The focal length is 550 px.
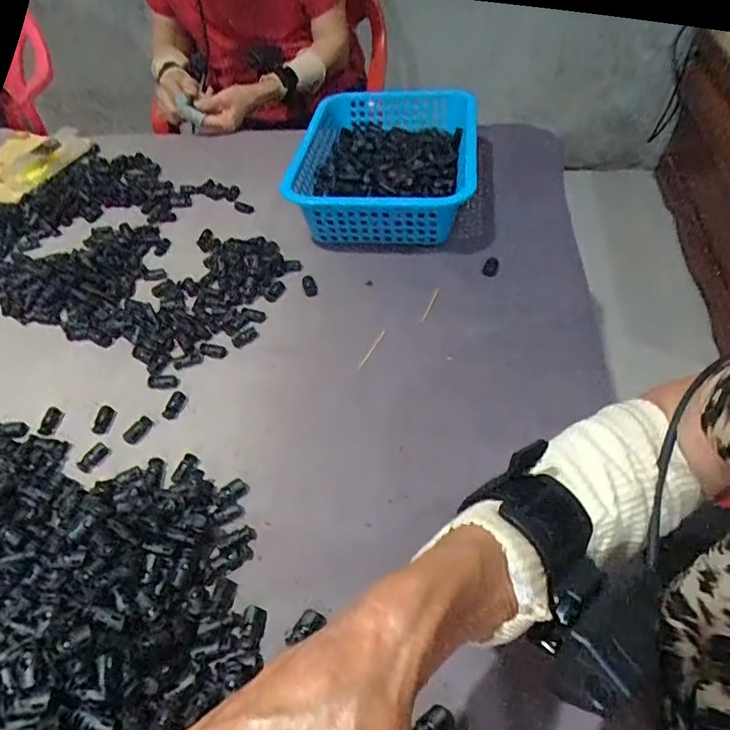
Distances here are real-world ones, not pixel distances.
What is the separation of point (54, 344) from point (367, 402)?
0.349 metres

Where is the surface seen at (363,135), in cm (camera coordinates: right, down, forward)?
(-0.1, -32.5, 78.5)

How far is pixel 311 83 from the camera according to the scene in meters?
1.036

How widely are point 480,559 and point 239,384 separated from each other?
37.6cm

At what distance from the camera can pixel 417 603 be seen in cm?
19.0

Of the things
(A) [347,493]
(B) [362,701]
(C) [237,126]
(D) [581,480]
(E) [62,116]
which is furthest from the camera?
(E) [62,116]

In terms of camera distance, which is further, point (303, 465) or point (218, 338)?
point (218, 338)

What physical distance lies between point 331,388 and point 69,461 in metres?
0.240

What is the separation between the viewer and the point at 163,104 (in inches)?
37.24

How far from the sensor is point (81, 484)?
1.538 feet

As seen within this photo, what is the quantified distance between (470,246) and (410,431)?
276 millimetres

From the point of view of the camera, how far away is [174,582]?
38.9cm

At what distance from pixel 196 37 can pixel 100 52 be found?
2.169 feet

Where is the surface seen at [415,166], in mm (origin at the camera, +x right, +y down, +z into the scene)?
(64, -254, 706)

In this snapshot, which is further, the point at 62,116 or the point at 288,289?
the point at 62,116

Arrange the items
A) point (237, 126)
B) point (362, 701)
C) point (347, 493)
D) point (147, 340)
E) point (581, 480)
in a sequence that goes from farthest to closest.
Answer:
point (237, 126) > point (147, 340) > point (347, 493) > point (581, 480) > point (362, 701)

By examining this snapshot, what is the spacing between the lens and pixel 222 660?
36.4cm

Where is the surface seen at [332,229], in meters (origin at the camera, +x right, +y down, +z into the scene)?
(-0.039, -0.161, 0.661)

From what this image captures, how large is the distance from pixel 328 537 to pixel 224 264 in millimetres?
366

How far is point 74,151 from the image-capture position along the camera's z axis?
0.913 metres

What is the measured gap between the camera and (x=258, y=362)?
1.837 ft

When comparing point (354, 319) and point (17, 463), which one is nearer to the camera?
point (17, 463)

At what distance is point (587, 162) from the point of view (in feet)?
5.805
